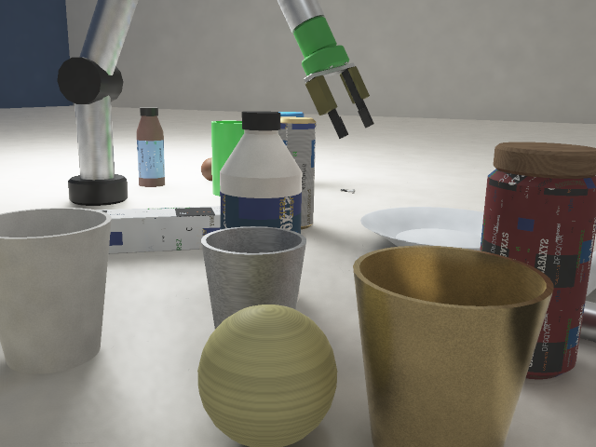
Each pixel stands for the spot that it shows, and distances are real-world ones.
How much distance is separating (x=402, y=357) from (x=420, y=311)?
0.082 feet

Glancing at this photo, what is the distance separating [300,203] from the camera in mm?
438

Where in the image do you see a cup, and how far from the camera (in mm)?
[444,347], 223 mm

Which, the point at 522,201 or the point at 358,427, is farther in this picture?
the point at 522,201

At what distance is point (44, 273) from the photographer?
314 millimetres

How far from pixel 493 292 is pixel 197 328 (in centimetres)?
21.3

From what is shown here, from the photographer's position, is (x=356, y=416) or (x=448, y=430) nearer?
(x=448, y=430)

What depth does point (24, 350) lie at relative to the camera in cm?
32.9

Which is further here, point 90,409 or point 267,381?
point 90,409

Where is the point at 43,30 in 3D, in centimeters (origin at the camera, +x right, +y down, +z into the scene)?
(-171.2, -129.9, 374.7)

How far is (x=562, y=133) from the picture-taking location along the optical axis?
93.13 inches

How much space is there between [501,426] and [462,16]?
10.984 feet

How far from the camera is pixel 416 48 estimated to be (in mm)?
3326

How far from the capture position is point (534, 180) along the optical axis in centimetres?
31.4

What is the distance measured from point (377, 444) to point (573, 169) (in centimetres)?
18.2

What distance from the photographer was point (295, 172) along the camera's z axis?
0.426 m

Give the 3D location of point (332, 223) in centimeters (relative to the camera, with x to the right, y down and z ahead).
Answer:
(4.5, -0.1, 72.4)

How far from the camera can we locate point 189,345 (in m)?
0.377
